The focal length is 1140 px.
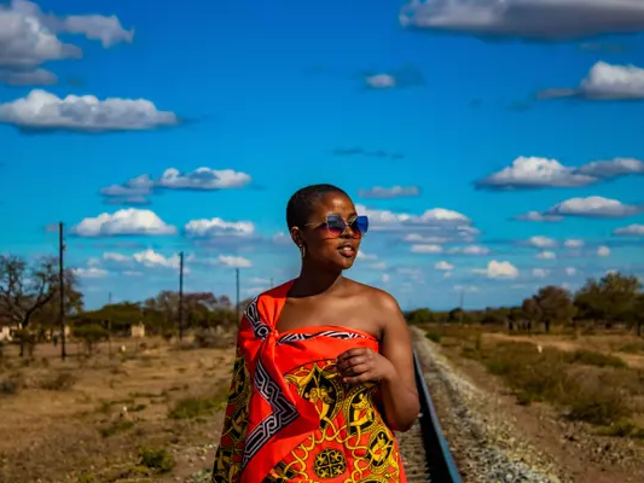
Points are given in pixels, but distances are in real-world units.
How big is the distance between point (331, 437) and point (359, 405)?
0.13 meters

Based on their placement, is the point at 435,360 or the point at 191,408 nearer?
the point at 191,408

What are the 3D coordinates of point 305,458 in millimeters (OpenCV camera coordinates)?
(-51, 652, 3417)

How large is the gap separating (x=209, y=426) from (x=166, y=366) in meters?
25.3

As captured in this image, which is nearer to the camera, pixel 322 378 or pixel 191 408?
pixel 322 378

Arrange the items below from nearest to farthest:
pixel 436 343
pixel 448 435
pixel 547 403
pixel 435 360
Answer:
pixel 448 435 → pixel 547 403 → pixel 435 360 → pixel 436 343

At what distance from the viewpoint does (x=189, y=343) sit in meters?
64.4

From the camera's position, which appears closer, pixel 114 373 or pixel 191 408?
pixel 191 408

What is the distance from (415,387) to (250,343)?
0.53 meters

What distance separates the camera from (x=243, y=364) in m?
3.61

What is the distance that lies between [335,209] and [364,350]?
491 millimetres

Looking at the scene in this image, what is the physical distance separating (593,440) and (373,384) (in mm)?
12971

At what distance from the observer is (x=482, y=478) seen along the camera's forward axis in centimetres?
1066

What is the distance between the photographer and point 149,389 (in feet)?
99.1

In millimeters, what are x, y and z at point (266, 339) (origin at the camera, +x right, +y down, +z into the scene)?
(-171, 303, 3493)

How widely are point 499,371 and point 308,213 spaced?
95.7 ft

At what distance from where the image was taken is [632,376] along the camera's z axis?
29.8m

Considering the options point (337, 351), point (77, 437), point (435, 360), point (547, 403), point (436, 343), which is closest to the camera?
point (337, 351)

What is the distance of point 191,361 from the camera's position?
45886 mm

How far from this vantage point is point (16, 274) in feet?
205

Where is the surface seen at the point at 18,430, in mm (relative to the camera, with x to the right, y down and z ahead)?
(-5384, 3357, 20245)

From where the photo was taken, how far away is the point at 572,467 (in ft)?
42.3

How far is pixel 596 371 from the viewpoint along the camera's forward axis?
32.1 m
